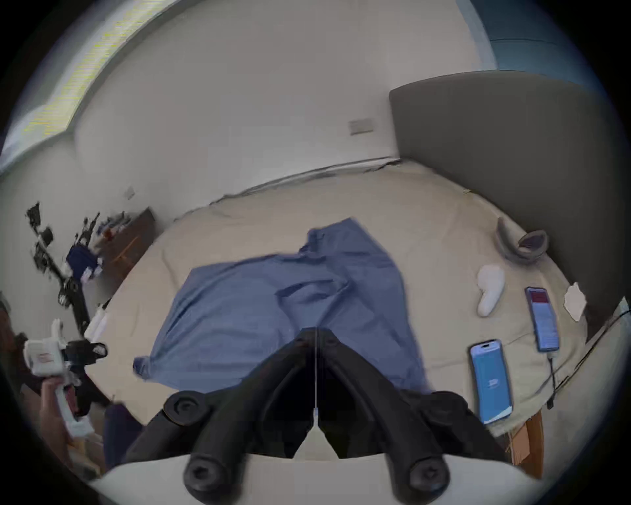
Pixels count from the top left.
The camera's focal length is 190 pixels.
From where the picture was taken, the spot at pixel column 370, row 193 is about 76cm away.
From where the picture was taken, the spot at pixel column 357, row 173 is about 101cm away.
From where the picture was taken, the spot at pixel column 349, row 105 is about 100cm away.
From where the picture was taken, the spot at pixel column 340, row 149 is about 120cm away.
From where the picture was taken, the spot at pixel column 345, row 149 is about 120cm away.
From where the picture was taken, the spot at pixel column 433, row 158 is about 77cm away.
